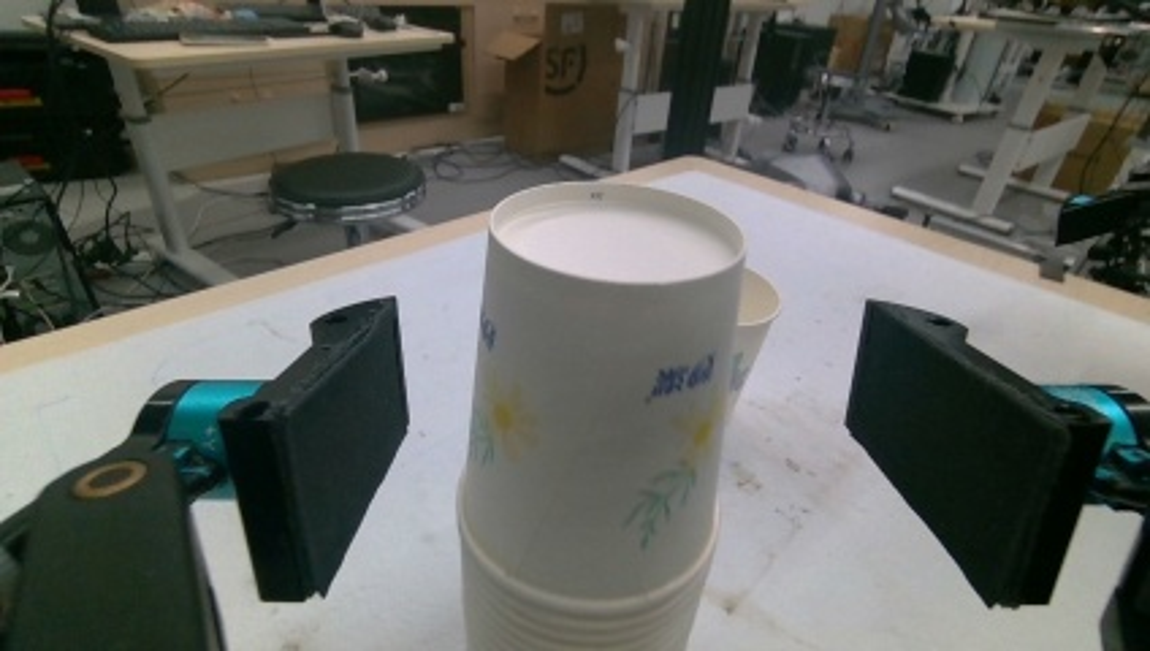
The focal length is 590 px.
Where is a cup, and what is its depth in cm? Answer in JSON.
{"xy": [611, 275], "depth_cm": 10.7}
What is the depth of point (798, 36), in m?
3.744
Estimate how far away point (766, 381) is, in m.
0.379
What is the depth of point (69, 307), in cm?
135.3
